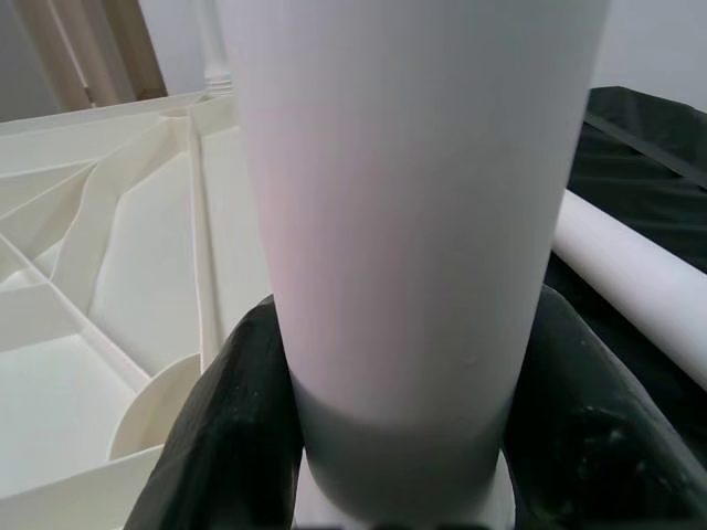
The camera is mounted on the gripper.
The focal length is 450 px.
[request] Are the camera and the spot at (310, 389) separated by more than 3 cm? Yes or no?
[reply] Yes.
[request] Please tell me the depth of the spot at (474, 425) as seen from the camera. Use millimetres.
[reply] 60
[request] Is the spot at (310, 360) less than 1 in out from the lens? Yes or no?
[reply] No.
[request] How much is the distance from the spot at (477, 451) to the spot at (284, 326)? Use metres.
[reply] 0.033
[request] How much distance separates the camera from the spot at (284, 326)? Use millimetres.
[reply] 61
